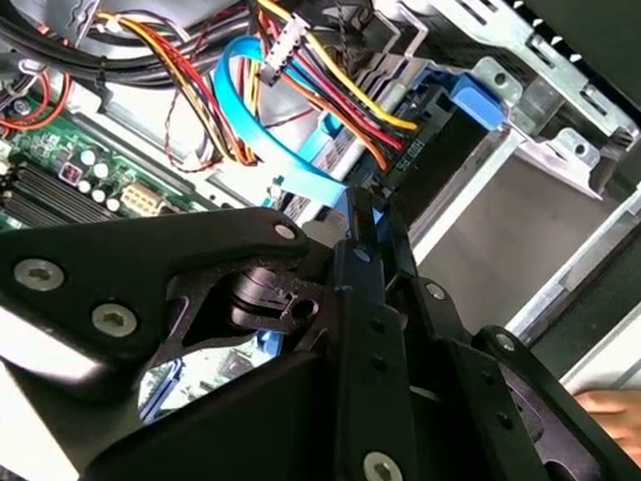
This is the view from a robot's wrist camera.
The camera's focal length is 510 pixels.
sensor-to-surface at (x=559, y=284) distance = 166 millimetres.
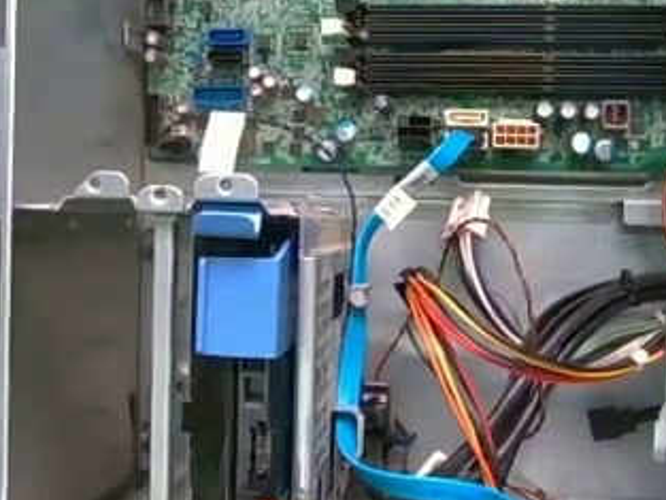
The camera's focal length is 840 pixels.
sensor-to-surface at (x=186, y=477) distance = 233 millimetres.
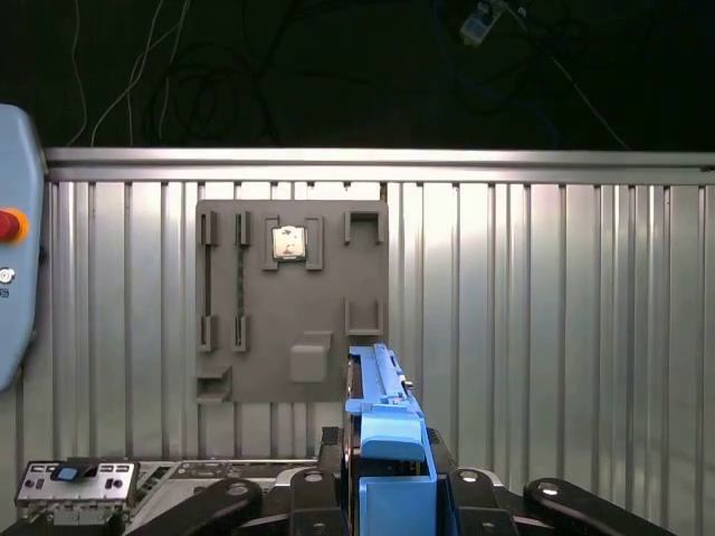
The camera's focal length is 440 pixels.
sensor-to-small chip near (x=288, y=241) distance = 462 millimetres.
